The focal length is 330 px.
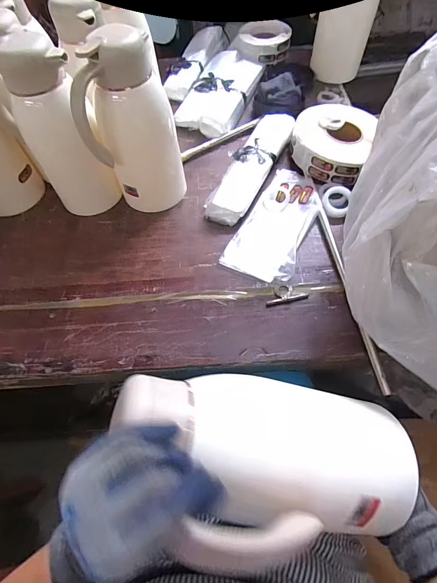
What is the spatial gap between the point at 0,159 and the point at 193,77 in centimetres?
54.1

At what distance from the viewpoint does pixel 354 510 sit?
0.29m

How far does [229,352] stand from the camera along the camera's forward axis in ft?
1.68

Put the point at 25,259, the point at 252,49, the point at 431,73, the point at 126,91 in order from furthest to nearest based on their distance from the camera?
the point at 252,49 > the point at 25,259 > the point at 126,91 > the point at 431,73

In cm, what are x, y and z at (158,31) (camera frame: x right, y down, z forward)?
(-17.2, -74.8, 94.1)

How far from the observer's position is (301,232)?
1.997 ft

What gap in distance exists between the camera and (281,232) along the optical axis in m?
0.61

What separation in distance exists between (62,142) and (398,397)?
2.545 feet

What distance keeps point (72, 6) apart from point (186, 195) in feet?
1.16

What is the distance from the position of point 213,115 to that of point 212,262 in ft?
1.33

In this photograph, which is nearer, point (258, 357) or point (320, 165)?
point (258, 357)

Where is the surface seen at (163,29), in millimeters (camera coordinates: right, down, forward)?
(-160, -760, 948)

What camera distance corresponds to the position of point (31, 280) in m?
0.58

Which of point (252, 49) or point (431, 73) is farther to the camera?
point (252, 49)

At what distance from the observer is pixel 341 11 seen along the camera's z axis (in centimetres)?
79.0

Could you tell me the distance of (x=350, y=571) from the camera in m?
0.43

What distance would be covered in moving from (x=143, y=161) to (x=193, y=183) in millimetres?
156

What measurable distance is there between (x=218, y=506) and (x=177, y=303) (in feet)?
1.17

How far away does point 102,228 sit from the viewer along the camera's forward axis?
0.65m

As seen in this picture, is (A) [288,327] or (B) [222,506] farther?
(A) [288,327]

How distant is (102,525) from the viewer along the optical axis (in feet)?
0.66

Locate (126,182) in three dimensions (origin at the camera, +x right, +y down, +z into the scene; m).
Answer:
(-0.171, -0.203, 0.608)

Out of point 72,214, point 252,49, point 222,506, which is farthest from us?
point 252,49
